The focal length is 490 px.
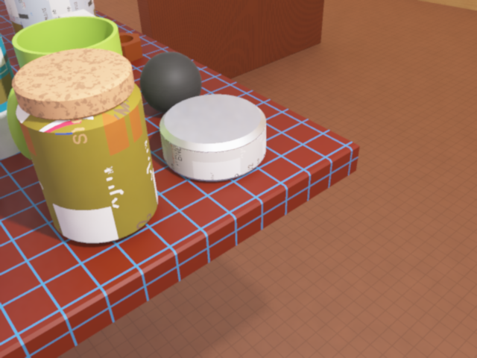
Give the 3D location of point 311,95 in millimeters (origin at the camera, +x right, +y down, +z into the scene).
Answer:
(280, -320, 1887)

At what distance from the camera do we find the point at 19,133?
0.34 metres

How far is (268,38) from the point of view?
6.724 ft

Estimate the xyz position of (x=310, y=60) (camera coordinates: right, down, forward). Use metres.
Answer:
(0.314, -0.516, 2.141)

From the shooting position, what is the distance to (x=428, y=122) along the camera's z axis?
5.618 feet

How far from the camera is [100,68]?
0.943 ft

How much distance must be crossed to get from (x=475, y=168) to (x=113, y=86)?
4.775 ft

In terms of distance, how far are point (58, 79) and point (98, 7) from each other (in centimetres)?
275.4

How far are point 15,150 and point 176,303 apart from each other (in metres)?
0.77

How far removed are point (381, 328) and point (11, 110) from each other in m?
0.93

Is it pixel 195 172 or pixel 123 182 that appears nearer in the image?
pixel 123 182

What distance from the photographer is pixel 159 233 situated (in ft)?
1.10

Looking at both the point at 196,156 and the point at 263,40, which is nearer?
the point at 196,156

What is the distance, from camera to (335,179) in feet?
1.37

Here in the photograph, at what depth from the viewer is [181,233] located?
335 mm

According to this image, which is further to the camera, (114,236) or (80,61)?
(114,236)

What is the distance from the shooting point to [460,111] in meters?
1.77

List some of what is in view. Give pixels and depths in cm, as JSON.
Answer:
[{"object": "ball", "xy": [169, 80], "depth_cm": 42.5}, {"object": "can", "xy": [213, 137], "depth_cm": 36.6}]
